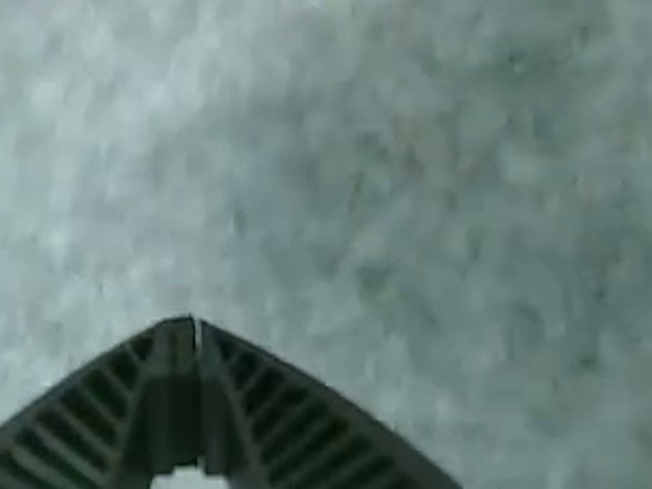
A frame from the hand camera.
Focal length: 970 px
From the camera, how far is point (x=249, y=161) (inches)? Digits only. 6.7
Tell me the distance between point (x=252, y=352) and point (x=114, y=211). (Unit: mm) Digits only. 63
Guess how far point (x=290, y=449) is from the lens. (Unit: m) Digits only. 0.106
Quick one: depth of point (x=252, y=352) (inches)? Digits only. 4.8
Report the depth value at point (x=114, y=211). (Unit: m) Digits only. 0.175
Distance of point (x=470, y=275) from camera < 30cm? yes
